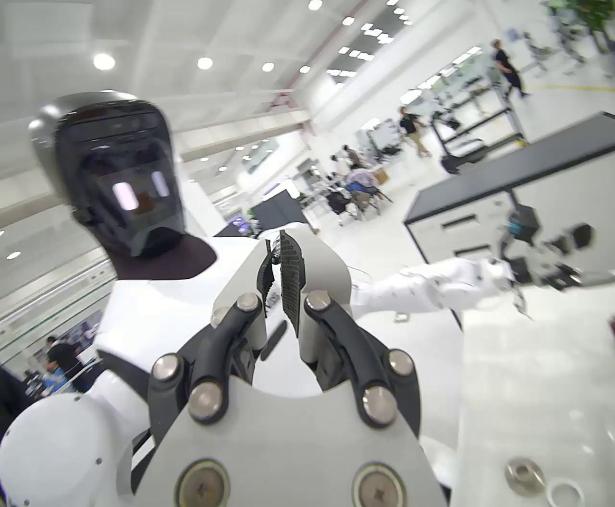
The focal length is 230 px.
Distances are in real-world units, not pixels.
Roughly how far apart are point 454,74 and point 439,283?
6.485m

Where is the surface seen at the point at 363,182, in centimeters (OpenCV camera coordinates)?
(109.3, -102.9, 357.2)

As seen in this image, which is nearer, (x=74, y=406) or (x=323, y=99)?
(x=74, y=406)

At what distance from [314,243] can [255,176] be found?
23.766ft

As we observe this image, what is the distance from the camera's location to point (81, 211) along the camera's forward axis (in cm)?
29.3

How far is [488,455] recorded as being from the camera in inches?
14.37

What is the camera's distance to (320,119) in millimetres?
6911

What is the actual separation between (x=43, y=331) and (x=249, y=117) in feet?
22.750

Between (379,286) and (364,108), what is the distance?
6.956m

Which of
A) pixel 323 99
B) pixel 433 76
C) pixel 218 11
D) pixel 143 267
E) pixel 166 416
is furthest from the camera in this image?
pixel 323 99

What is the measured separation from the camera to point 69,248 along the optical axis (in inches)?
199.92

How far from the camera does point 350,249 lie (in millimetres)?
3639

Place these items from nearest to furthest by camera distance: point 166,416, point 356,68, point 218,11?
point 166,416 → point 218,11 → point 356,68

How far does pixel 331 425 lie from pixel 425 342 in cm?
164.1

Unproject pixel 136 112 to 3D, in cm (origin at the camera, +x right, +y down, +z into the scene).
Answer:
(-19.7, -17.2, 28.5)

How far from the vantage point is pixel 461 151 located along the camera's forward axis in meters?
2.939

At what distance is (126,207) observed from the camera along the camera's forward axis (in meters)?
0.306

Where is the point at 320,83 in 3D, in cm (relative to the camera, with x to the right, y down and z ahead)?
(81.0, -477.8, 650.7)

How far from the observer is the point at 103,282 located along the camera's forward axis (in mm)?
5301

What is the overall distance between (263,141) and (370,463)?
7.628 m

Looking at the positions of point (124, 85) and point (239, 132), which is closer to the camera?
point (124, 85)

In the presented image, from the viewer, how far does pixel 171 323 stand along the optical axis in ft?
0.958

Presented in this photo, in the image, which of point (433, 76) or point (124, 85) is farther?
point (433, 76)
